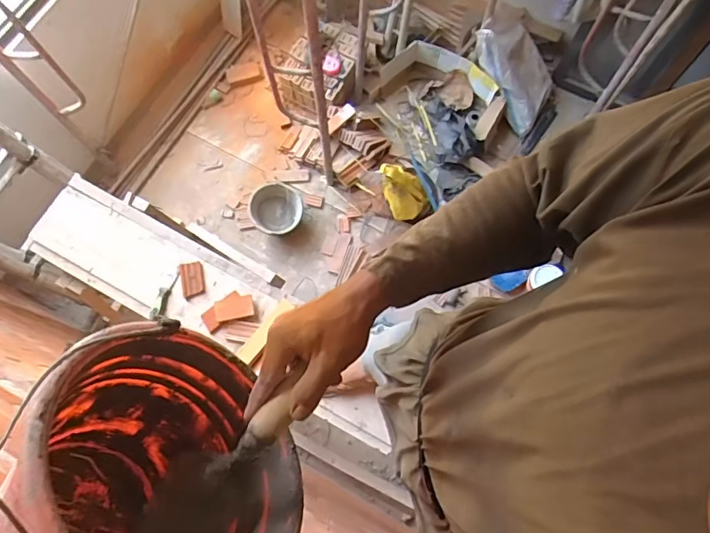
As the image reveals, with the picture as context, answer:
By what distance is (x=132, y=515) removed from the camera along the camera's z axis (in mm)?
480

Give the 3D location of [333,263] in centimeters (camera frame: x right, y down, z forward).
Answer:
(-11.6, -1.6, 259.2)

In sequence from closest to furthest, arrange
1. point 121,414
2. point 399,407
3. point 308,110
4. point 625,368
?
point 625,368, point 121,414, point 399,407, point 308,110

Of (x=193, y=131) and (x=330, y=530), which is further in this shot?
(x=193, y=131)

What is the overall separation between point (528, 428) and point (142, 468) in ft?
1.39

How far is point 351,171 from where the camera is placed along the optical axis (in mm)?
2609

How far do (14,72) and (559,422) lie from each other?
2.33 m

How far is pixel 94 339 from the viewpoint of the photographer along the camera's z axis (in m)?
0.38

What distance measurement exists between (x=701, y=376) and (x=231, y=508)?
1.270 feet

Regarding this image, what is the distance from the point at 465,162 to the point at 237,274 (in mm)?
1557

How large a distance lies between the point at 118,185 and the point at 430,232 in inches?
102.73

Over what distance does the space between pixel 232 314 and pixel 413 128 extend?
1751 millimetres

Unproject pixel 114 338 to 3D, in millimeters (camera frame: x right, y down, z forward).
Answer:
(-195, 58, 392)

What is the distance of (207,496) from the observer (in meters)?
0.43

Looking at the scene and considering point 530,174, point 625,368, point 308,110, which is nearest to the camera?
point 625,368

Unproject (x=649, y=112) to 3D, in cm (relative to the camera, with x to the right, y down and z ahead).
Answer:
(20.6, -10.8, 33.8)

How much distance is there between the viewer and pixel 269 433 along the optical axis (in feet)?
1.37

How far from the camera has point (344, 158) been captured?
2.58m

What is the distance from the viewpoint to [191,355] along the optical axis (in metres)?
0.48

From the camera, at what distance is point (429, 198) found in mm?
2573

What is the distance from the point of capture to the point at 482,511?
0.35 metres

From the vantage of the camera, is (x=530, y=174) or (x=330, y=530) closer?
(x=530, y=174)
